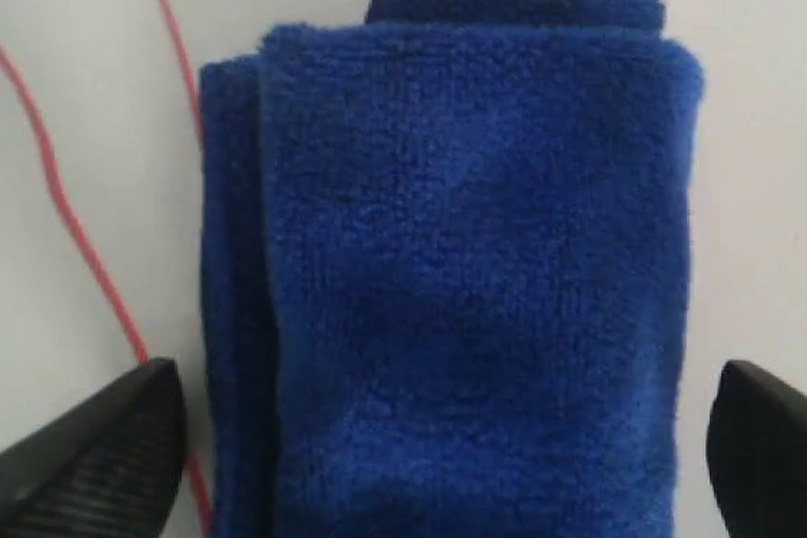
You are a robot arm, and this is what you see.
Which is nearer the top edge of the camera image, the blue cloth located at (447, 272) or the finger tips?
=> The blue cloth located at (447, 272)
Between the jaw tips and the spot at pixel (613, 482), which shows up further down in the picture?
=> The spot at pixel (613, 482)
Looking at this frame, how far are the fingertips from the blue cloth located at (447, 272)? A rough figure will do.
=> About 3 cm
